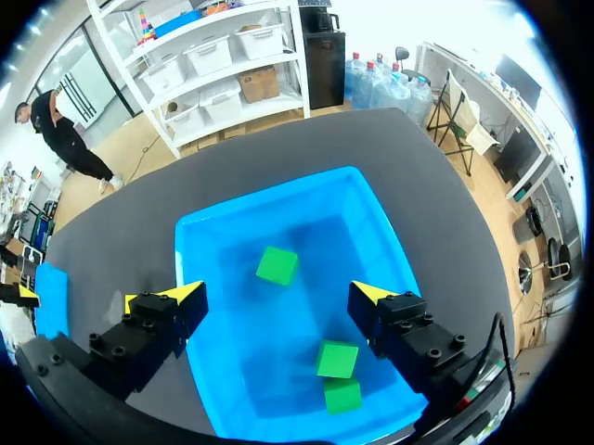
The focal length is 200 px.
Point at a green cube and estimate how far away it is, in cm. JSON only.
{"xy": [277, 268], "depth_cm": 16.5}
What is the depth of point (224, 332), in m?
0.163
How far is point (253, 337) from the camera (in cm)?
16.6
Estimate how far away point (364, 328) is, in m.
0.092
